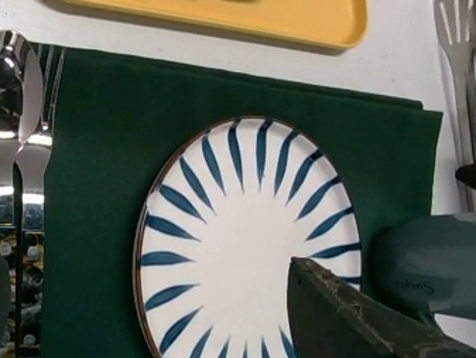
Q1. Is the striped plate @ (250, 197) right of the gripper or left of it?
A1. Right, no doubt.

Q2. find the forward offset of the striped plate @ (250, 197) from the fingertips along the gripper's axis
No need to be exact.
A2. Estimated 0.17 meters.

